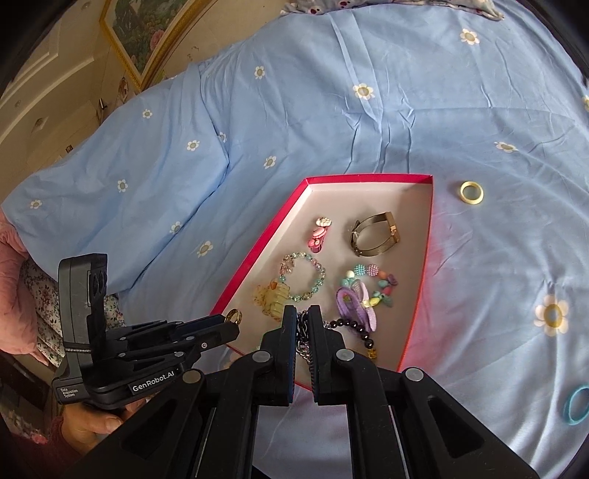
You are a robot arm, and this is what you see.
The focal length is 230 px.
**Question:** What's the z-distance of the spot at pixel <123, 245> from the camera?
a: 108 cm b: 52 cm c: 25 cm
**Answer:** b: 52 cm

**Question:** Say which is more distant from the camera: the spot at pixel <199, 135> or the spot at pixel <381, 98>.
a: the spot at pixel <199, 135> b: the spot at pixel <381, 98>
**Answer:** a: the spot at pixel <199, 135>

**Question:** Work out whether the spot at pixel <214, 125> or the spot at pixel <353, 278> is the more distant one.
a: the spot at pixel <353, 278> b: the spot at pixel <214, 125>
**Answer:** b: the spot at pixel <214, 125>

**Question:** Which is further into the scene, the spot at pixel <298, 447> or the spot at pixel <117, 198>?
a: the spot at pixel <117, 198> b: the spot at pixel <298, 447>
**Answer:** a: the spot at pixel <117, 198>

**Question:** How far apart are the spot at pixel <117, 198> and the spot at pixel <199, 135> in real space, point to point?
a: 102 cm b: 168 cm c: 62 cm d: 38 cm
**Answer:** d: 38 cm

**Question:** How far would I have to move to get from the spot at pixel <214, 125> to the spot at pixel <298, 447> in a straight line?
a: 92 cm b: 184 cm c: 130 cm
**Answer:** a: 92 cm

